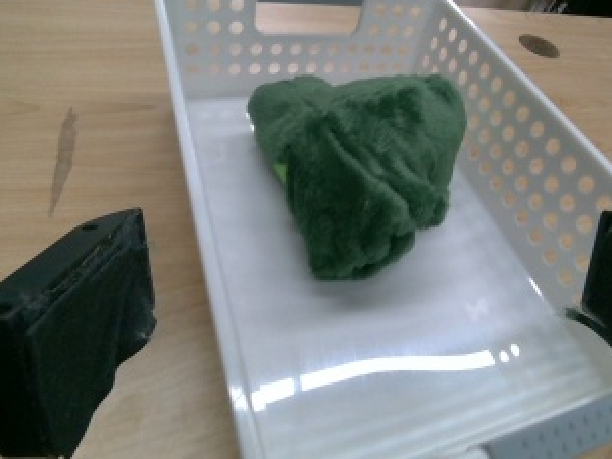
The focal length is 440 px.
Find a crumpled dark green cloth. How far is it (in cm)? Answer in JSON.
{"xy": [359, 174], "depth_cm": 20.1}
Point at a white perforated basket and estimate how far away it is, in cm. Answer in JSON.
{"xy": [522, 168], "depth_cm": 27.2}
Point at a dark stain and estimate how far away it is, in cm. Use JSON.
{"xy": [63, 151], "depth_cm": 26.6}
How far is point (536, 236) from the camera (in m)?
0.266
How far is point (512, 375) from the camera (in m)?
0.229
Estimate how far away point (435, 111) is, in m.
0.243
